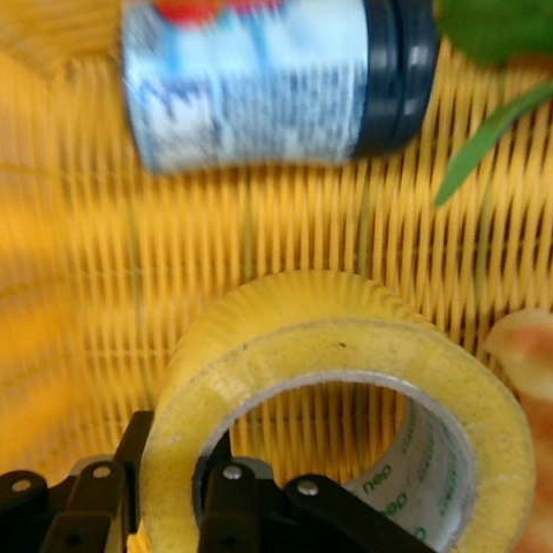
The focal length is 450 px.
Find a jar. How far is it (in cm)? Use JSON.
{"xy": [266, 75], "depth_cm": 11.1}
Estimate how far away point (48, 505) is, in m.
0.11
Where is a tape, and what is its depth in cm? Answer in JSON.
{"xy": [328, 335], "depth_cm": 10.9}
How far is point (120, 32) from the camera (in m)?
0.12
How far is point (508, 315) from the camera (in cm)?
16.5
